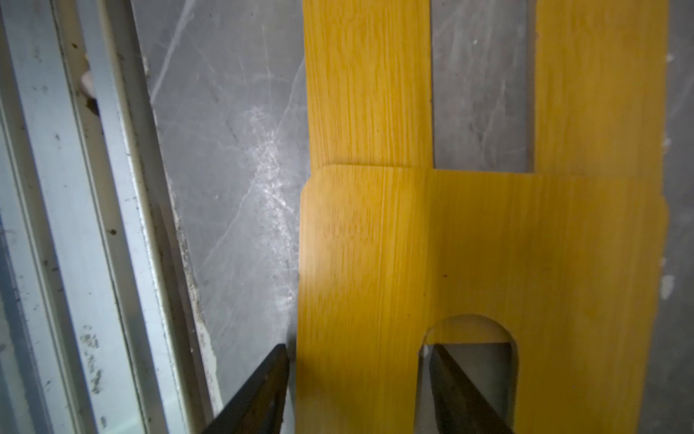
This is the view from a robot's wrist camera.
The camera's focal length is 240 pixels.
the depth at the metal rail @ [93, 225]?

About 3.8 inches.

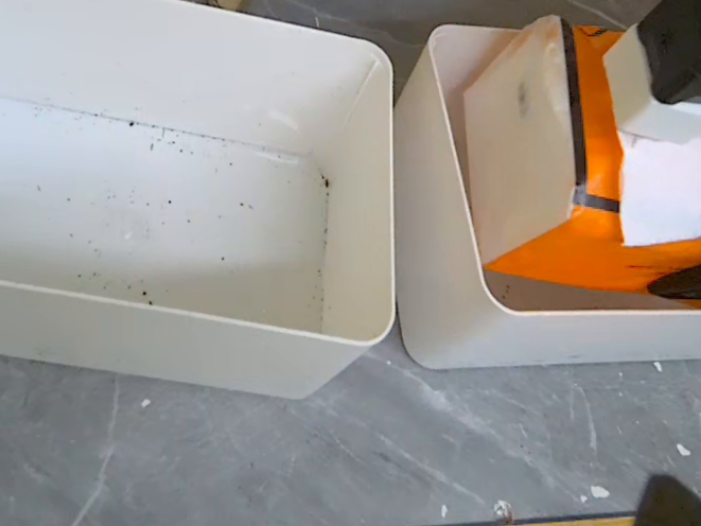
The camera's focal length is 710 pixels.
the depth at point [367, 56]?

About 12.4 inches.

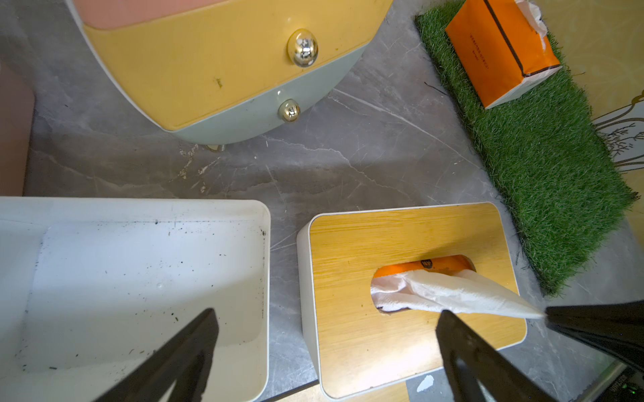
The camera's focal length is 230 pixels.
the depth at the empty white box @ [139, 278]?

About 8.7 inches.

